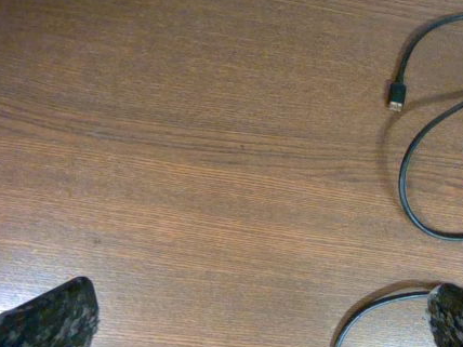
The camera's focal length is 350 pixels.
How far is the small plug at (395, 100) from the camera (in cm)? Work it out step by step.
Actual size ≈ 2.8 cm
Edge pixels: (393, 110), (399, 83)
Size in pixels = √((399 − 393)² + (110 − 83)²) = 28 px
Depth = focal length × actual size / size in pixels = 350 × 2.8 / 28 = 35.0 cm
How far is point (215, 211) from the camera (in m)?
0.334
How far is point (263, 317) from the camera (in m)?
0.329
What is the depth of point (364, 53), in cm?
35.4
